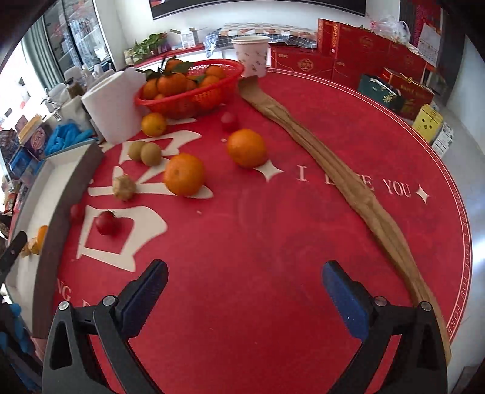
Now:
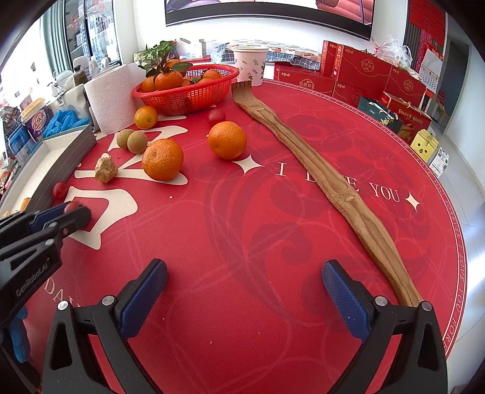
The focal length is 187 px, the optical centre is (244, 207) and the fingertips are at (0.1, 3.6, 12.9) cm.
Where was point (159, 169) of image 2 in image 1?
[184, 187]
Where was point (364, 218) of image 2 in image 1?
[380, 219]
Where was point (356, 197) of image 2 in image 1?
[372, 198]
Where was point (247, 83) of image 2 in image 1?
[254, 78]
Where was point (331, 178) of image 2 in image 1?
[349, 180]
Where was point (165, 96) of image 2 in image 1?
[172, 102]
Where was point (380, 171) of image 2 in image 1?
[391, 165]
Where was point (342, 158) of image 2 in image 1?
[355, 154]
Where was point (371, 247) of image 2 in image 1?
[386, 246]
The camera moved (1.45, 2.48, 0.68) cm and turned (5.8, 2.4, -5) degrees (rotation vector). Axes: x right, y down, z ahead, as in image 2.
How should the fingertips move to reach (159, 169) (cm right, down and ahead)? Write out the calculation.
Match in image 1: (184, 187)
Lens distortion: too large to triangulate
Estimated depth ≈ 13.9 cm
Right of the camera ≈ -6.9 cm
Down from the camera ≈ -3.1 cm
From the fingertips = (right, down, depth) - fingertips = (-6.9, -3.1, 13.9) - (0.1, 3.6, 12.9) = (-7.0, -6.7, 1.0) cm
Between the fingers? no
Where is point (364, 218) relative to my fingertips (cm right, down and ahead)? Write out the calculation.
Match in image 1: (380, 219)
Lens distortion: too large to triangulate
Estimated depth ≈ 12.6 cm
Right of the camera ≈ 9.5 cm
Down from the camera ≈ 0.9 cm
From the fingertips = (right, down, depth) - fingertips = (9.5, 0.9, 12.6) - (0.1, 3.6, 12.9) = (9.4, -2.7, -0.3) cm
Between the fingers? no
